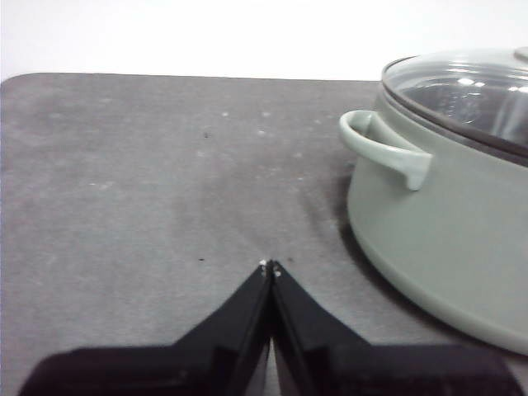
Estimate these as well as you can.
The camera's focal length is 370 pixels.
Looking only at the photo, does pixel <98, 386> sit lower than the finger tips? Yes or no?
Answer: Yes.
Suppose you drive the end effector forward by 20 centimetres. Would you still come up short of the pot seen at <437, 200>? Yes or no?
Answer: No.
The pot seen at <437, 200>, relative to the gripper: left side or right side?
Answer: Hmm, right.
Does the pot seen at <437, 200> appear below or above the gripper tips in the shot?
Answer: The pot seen at <437, 200> appears above the gripper tips in the shot.
